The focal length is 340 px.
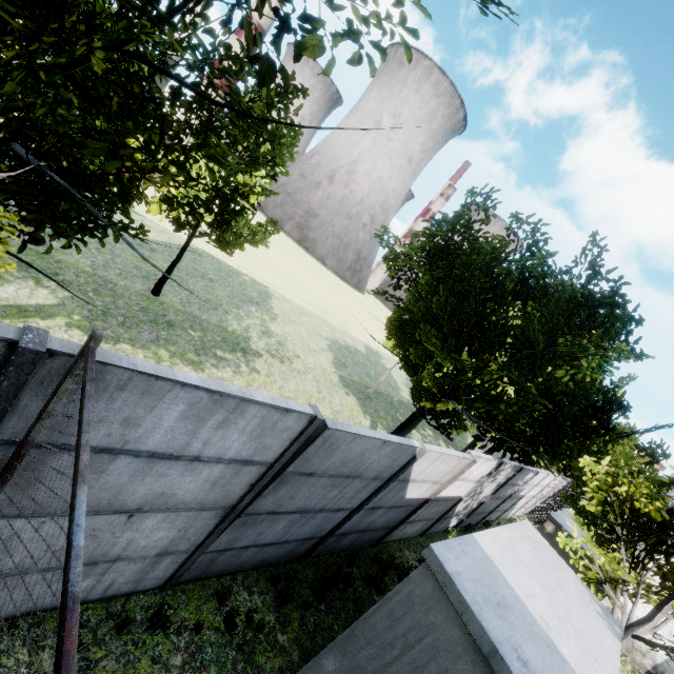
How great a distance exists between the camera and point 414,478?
7.11 meters

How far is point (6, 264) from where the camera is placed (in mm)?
3482

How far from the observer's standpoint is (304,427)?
4297 millimetres

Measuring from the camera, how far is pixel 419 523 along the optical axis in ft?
33.7

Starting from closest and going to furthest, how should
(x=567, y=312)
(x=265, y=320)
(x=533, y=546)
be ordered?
(x=533, y=546)
(x=567, y=312)
(x=265, y=320)

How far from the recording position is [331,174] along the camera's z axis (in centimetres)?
7088

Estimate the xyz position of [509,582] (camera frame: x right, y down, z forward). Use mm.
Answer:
(2459, 3512, 4812)

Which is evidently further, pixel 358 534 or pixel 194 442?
pixel 358 534

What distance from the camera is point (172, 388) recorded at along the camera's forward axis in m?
2.97

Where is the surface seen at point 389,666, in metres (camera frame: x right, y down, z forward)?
(0.63, 4.00, 4.09)

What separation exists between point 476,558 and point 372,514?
3.03 meters

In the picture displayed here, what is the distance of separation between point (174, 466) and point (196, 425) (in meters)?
0.61

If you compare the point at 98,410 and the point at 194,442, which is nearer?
the point at 98,410

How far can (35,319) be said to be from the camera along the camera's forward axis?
7477 mm

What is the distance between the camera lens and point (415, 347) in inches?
398

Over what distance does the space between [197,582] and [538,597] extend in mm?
5324

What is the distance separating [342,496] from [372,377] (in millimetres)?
18215

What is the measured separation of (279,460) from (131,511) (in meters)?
1.69

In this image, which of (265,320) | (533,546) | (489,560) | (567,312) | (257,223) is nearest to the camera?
(489,560)

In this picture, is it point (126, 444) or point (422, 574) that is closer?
point (126, 444)

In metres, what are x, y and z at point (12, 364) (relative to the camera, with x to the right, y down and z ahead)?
(-2.12, 0.18, 2.20)

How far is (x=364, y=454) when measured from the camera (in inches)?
207

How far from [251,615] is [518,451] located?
17.1 m
